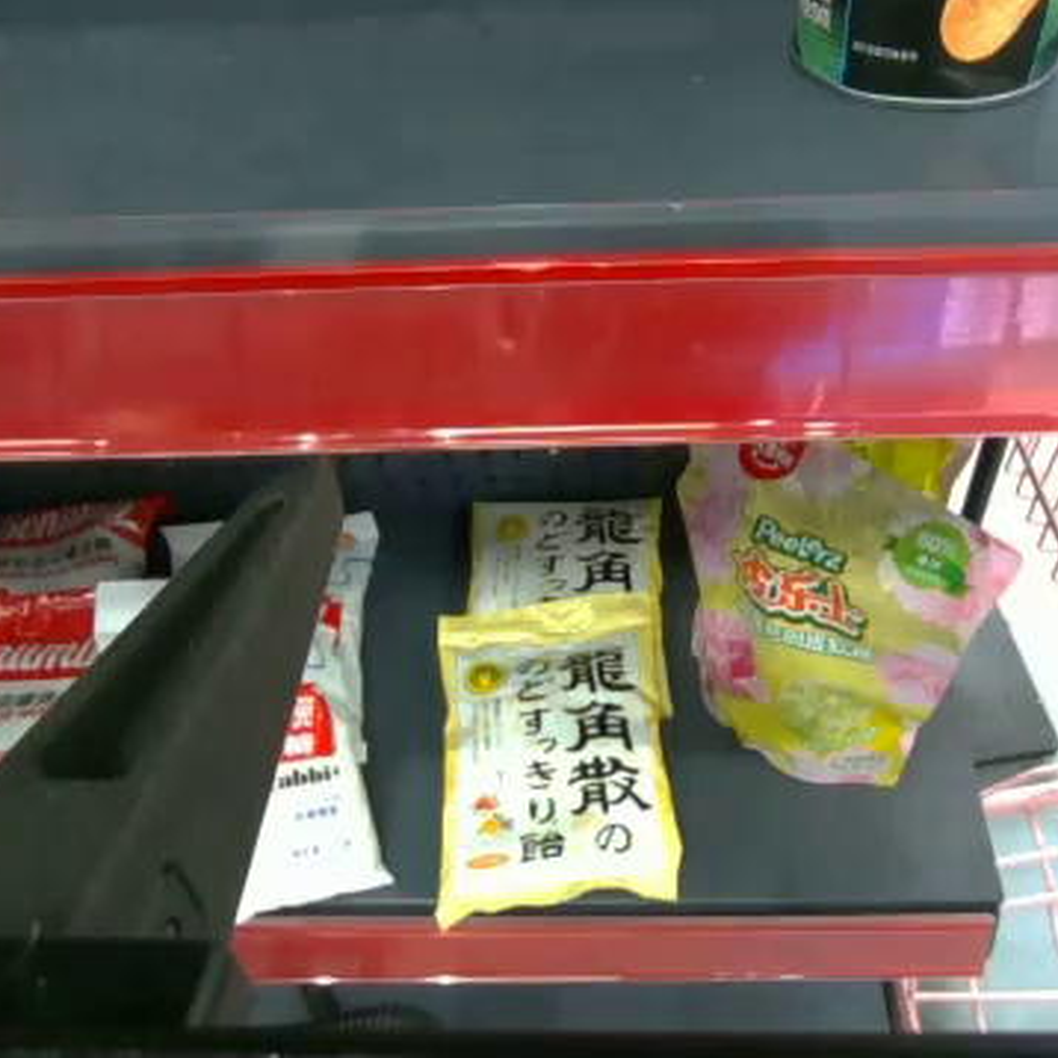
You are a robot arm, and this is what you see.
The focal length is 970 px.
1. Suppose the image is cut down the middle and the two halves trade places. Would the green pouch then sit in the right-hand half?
no
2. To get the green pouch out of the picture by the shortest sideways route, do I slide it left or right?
right
